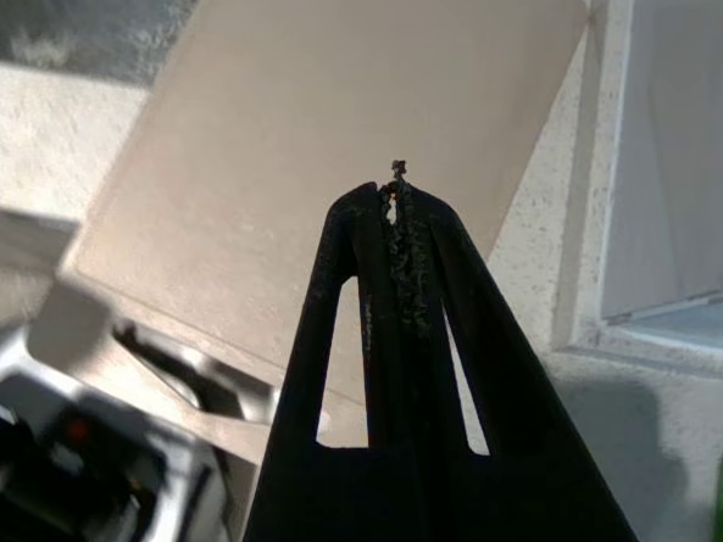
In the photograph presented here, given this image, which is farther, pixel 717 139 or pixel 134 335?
pixel 134 335

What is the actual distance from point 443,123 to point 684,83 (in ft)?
0.576

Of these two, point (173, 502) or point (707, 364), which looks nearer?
point (707, 364)

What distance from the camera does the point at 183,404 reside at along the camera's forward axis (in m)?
0.499

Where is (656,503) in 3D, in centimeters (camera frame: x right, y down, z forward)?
(18.2, 14.4, 50.4)

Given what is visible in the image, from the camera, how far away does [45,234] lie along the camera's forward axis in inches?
21.11

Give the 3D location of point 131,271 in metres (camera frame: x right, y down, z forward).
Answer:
(-0.153, 0.000, 0.511)

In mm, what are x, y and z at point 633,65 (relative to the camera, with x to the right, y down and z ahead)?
(163, -124, 479)

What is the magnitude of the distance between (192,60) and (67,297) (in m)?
0.182

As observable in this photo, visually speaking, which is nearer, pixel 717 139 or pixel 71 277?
pixel 717 139

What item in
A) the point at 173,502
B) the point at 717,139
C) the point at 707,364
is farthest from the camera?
the point at 173,502

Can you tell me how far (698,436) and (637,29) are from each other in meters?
0.257

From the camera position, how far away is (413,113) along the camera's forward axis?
532 mm

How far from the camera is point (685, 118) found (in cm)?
38.2

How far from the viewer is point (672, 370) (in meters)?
0.518

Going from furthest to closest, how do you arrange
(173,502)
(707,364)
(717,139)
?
(173,502) > (707,364) > (717,139)

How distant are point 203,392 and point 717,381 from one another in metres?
0.329

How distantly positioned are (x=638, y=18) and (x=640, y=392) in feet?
0.770

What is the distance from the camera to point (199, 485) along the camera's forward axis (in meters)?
1.067

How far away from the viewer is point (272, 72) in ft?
1.752

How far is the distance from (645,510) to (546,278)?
6.11 inches

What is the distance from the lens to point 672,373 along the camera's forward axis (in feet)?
1.700

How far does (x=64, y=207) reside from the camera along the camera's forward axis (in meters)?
0.520
